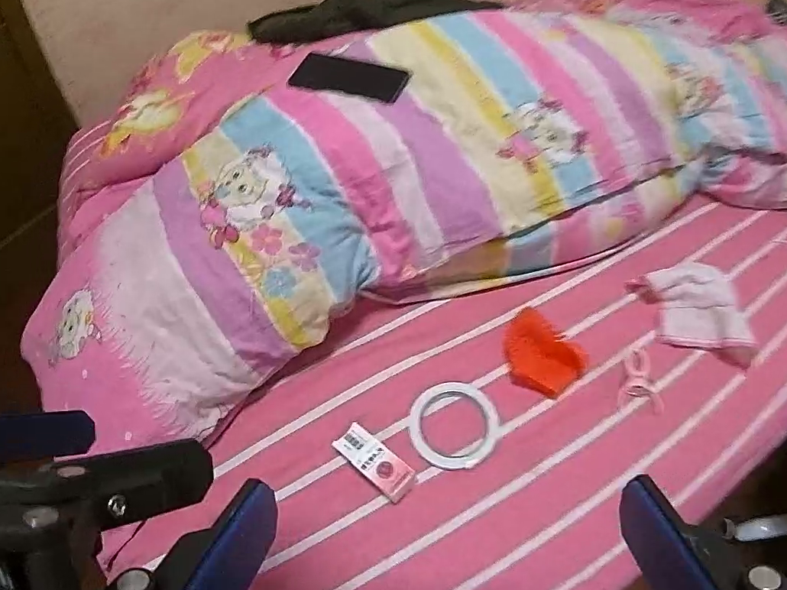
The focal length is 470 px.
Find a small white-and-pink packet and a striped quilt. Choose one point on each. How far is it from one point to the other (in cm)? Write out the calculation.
Small white-and-pink packet: pixel (373, 463), depth ≈ 48.3 cm
Striped quilt: pixel (448, 175), depth ≈ 52.9 cm
Gap in the image plane ≈ 33.6 cm
Depth gap = 52.9 - 48.3 = 4.6 cm
Distance = √(gap in the image plane² + depth gap²) = √(33.6² + 4.6²) = 33.9 cm
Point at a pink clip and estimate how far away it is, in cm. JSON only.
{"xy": [640, 385], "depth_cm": 55.4}
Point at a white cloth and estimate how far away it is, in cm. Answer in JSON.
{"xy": [704, 312], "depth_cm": 57.8}
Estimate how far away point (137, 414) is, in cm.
43.8
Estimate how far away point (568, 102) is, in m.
0.567
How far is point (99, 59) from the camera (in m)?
0.961
